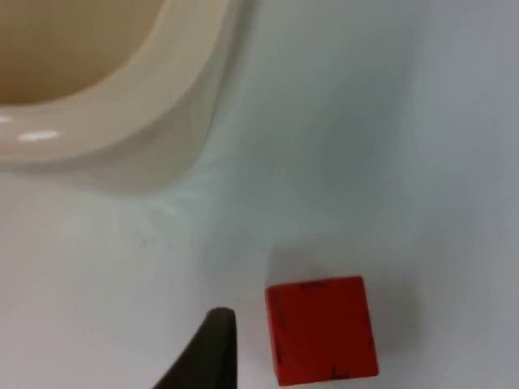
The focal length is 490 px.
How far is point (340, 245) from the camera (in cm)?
29.4
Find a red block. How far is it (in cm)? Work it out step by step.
Pixel: (321, 336)
Edge pixels: (271, 337), (370, 325)
Size in pixels = √((370 − 271)² + (337 − 325)²) = 100 px
True size ≈ 4.8 cm
Distance from the camera = focal length × true size ÷ size in pixels = 490 × 4.8 ÷ 100 = 23.5 cm
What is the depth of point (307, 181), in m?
0.303
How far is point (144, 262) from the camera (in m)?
0.291
